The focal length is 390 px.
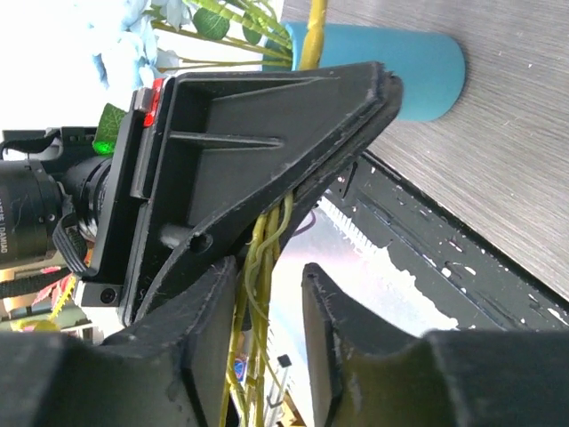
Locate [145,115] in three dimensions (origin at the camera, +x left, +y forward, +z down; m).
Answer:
(0.056, 0.154, -0.040)

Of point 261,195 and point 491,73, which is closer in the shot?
point 261,195

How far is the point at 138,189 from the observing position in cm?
15.0

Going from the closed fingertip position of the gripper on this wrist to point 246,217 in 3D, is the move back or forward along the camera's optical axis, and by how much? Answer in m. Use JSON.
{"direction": "back", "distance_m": 0.018}

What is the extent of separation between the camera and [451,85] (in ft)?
1.370

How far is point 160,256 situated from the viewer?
0.148 meters

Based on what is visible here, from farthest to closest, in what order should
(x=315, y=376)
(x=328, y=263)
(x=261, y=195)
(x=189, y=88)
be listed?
(x=328, y=263), (x=189, y=88), (x=261, y=195), (x=315, y=376)

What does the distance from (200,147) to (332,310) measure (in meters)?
0.092

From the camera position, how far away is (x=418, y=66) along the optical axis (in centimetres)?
39.1

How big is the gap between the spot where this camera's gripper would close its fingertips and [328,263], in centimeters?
55.3

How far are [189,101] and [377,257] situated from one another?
47.8 centimetres

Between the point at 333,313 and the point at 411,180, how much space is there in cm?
45.9

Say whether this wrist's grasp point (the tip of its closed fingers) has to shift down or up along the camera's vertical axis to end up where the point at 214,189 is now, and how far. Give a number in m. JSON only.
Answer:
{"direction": "up", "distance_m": 0.026}

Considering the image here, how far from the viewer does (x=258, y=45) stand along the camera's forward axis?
13.96 inches

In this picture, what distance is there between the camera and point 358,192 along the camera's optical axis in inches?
23.66

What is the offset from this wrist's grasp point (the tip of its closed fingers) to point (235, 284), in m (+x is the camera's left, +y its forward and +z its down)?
(0.010, -0.021, 0.006)

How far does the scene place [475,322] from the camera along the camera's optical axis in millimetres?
451

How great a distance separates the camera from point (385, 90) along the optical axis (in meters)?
0.111

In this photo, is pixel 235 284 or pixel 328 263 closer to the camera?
pixel 235 284

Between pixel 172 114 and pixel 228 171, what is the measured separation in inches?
1.21

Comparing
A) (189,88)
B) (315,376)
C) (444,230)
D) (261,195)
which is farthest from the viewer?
(444,230)

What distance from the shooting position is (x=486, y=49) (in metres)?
0.405

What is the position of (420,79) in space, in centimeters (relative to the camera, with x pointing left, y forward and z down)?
(-13.9, 39.5, -13.7)

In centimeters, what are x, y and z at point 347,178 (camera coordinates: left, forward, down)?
(-10.0, 62.0, -5.6)

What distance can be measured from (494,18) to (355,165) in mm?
264

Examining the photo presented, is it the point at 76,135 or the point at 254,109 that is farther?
the point at 76,135

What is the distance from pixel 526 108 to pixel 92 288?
0.409 meters
